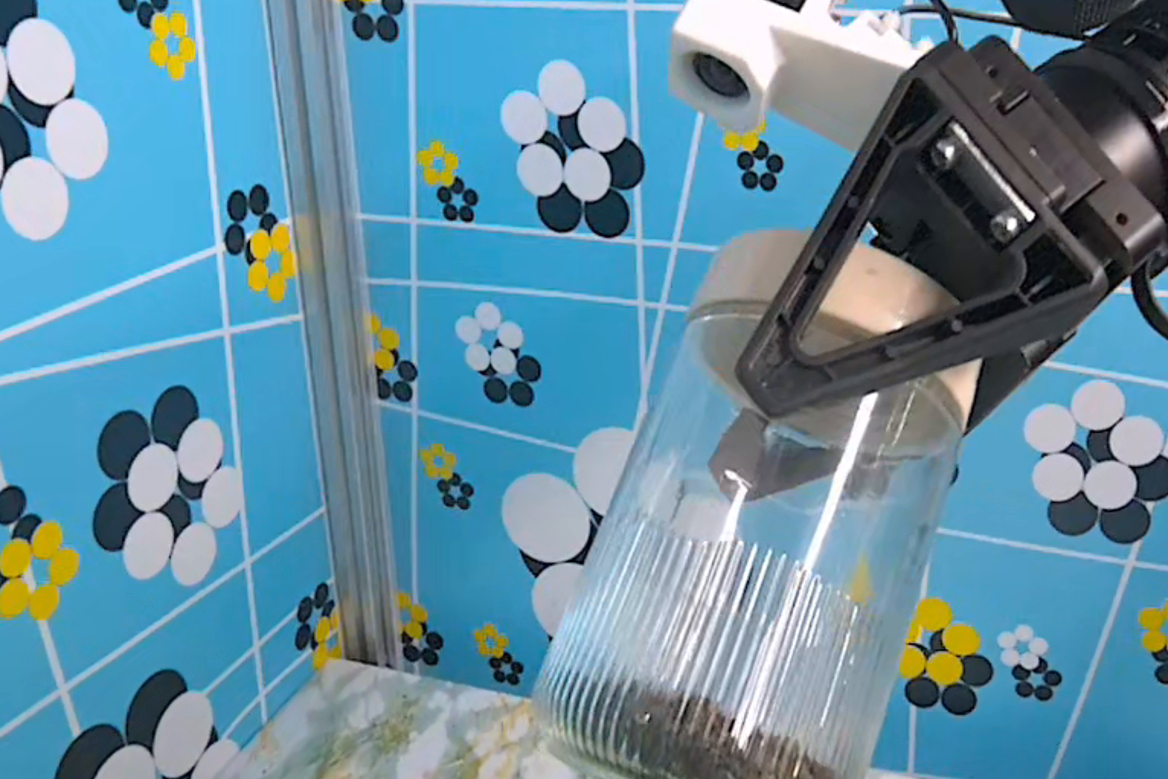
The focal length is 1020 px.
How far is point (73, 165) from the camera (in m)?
0.577
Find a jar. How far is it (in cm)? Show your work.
Pixel: (734, 628)
Edge pixels: (621, 475), (918, 594)
Size in pixels = sqrt((918 - 621)^2 + (594 - 475)^2) = 320 px
Physical size: about 7.7 cm
Distance = focal length * physical size / size in pixels = 1020 * 7.7 / 320 = 24.5 cm
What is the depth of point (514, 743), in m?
0.814
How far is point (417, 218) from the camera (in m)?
0.781
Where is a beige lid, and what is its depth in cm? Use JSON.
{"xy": [877, 299], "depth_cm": 24.2}
